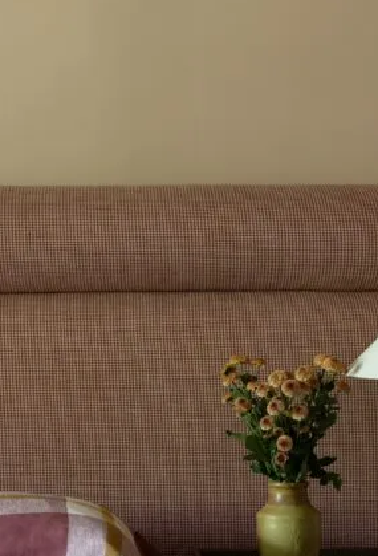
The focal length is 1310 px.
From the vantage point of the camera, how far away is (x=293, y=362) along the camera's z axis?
8.16 feet

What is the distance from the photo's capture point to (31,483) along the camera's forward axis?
2441 millimetres

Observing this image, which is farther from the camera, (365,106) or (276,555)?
(365,106)

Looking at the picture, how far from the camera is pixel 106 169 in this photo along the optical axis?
2624mm

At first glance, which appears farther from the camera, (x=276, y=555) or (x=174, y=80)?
(x=174, y=80)

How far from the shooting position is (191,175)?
2.63 meters

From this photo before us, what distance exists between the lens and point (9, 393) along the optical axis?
8.04 ft

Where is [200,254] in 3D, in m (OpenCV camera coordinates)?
(0.02, -0.04, 2.47)

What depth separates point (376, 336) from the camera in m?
2.50

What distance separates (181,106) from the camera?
8.66ft

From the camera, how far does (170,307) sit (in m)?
2.50

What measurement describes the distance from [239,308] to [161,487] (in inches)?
14.6

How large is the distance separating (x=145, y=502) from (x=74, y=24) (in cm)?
95

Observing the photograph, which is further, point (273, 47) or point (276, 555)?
point (273, 47)

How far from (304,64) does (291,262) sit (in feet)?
1.40

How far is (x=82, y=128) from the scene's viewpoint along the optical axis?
2629mm

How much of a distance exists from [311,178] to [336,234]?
0.64ft

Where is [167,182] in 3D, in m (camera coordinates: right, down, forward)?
(-0.04, -0.19, 2.63)

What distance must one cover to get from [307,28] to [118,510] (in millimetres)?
1020

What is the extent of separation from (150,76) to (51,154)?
25cm

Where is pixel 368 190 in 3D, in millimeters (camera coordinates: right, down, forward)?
(343, -165, 2554)
